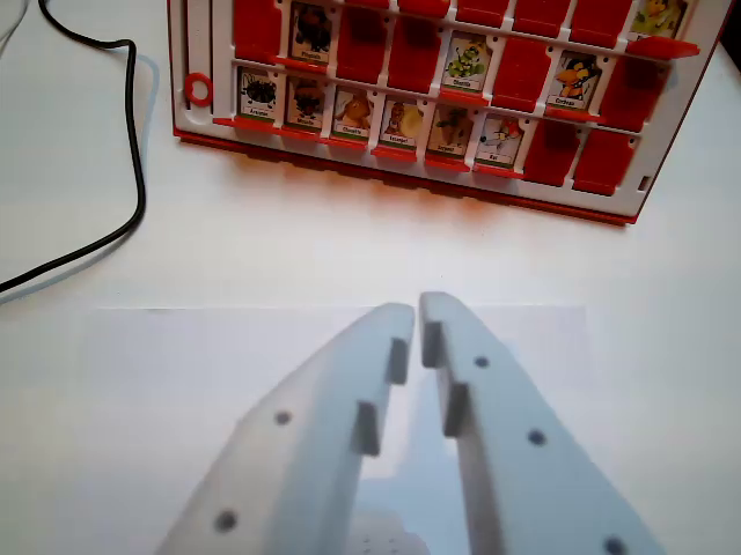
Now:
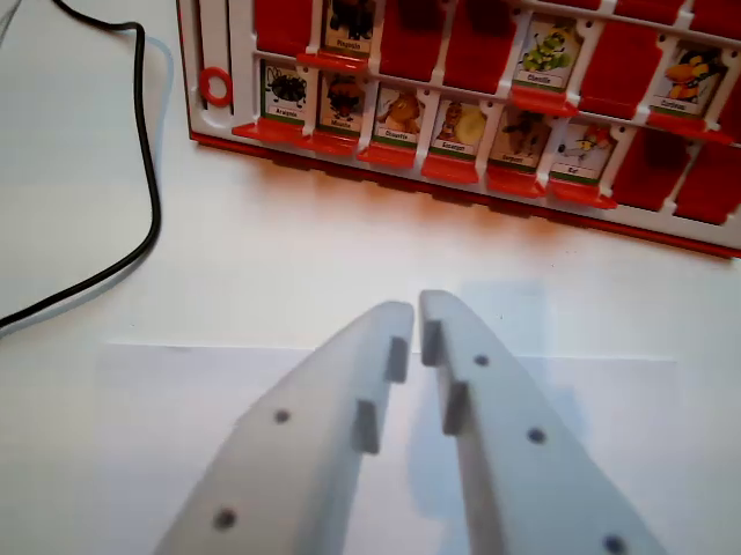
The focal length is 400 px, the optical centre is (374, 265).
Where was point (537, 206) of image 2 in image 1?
[467, 186]
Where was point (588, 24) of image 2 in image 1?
[495, 39]
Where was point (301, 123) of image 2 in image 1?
[271, 121]
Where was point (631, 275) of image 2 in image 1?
[546, 241]
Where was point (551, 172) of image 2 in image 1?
[476, 159]
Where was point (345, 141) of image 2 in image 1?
[309, 135]
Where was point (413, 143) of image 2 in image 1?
[366, 137]
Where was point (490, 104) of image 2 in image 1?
[425, 103]
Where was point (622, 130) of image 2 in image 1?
[527, 122]
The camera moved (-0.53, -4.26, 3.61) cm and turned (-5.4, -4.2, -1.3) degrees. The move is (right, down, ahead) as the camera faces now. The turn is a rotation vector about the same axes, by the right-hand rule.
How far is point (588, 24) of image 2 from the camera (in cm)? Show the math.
Same point in image 1: (495, 39)
Lens distortion: small
Without the rotation = (495, 39) rotated by (5.4, 4.2, 1.3) degrees = (543, -17)
Shift in x = 543 - 588 = -45 px
Pixels from centre = 543 - 374 = 169 px
Depth = (focal length · move right - pixels from centre · move ahead) / shift = (400 · (-0.53) - 169 · 3.61) / (-45) = (-212 - 610.09) / (-45) = -822.09 / (-45) = 18.3 cm
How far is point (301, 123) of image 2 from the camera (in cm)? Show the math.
Same point in image 1: (271, 121)
Lens distortion: small
Without the rotation = (271, 121) rotated by (5.4, 4.2, 1.3) degrees = (302, 77)
Shift in y = 77 - 123 = -46 px
Pixels from centre = 77 - 265 = -188 px
Depth = (focal length · move down - pixels from centre · move ahead) / shift = (400 · (-4.26) - (-188) · 3.61) / (-46) = (-1704 - (-678.68)) / (-46) = -1025.32 / (-46) = 22.3 cm
